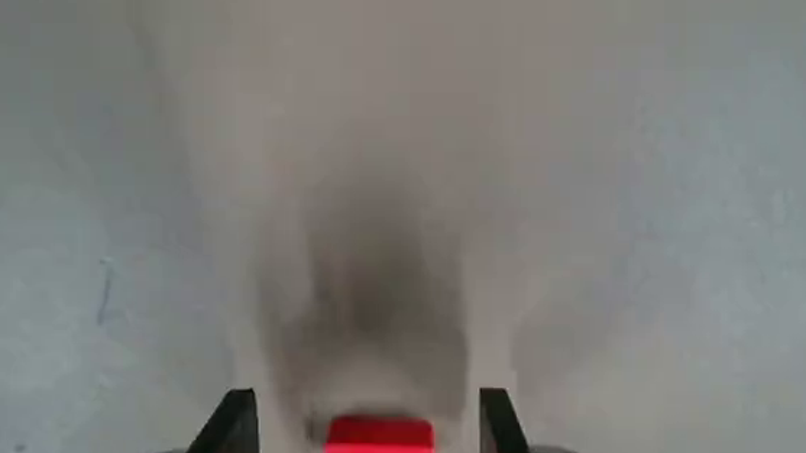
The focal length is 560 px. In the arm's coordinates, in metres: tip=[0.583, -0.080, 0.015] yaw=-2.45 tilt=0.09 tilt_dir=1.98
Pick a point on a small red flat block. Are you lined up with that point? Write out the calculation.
Small red flat block: at (379, 447)
Spot straight below the gripper: (375, 385)
Offset right in the picture ≈ 0.002 m
Offset up in the picture ≈ -0.013 m
Picture right, in the arm's axes = (cos(yaw), sin(yaw)) = (cos(-2.45), sin(-2.45)) = (-0.770, -0.638)
Picture up, in the arm's axes = (-sin(yaw), cos(yaw)) = (0.638, -0.770)
Move = offset right × picture right + offset up × picture up = 0.002 × (-0.770, -0.638) + (-0.013) × (0.638, -0.770) = (-0.010, 0.009) m
New position = tip + move = (0.583, -0.080) + (-0.010, 0.009) = (0.573, -0.071) m
Distance to move = √((-0.010)² + 0.009²) = 0.013 m
Lined up (within 0.02 m)? 0.013 < 0.02, so yes
